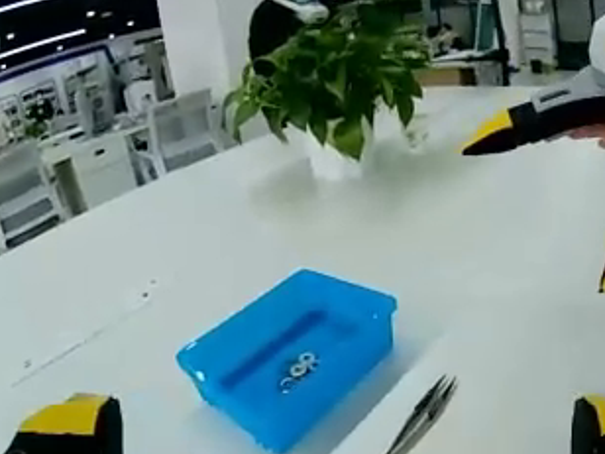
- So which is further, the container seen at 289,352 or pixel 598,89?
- the container seen at 289,352
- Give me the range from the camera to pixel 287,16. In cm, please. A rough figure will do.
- 147 cm
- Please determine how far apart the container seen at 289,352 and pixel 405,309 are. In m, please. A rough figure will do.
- 0.13 m
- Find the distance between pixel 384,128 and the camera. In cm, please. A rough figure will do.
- 116 cm
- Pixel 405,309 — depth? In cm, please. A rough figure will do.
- 41 cm
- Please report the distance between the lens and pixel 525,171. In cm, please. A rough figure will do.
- 67 cm
